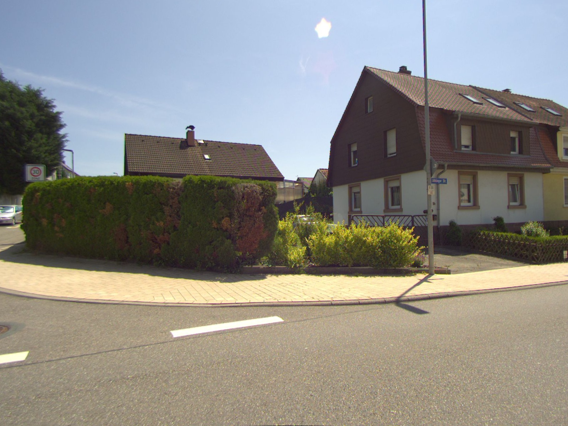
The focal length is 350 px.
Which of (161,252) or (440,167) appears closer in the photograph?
(161,252)

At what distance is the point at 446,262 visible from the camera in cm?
1137

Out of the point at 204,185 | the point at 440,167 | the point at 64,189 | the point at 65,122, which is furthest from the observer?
the point at 65,122

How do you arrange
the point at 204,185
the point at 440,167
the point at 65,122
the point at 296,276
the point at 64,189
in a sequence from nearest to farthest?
the point at 296,276 < the point at 204,185 < the point at 64,189 < the point at 440,167 < the point at 65,122

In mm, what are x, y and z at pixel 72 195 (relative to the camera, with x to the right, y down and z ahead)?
(-6160, -492, 10364)

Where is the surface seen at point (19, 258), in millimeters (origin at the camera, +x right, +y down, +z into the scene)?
(-7480, 1234, 10059)

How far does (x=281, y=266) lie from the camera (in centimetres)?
903

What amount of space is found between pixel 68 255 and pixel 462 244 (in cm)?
1451

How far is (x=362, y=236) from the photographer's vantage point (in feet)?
31.1

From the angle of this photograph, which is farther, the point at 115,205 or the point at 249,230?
the point at 115,205

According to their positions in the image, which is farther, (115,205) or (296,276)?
(115,205)

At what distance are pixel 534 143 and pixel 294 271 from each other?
17.9 meters

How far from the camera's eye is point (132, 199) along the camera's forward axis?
9573 mm

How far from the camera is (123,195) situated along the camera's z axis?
9730 millimetres

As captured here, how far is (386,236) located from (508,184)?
542 inches

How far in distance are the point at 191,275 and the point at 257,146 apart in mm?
28102

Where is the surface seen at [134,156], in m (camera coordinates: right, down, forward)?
(-11.54, -4.17, 27.33)

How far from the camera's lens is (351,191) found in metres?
22.2

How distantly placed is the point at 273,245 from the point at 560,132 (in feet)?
66.1

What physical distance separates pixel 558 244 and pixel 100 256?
15869 mm

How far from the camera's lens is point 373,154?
19.5 metres

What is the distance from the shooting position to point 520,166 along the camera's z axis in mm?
18100

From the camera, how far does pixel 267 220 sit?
8669 mm
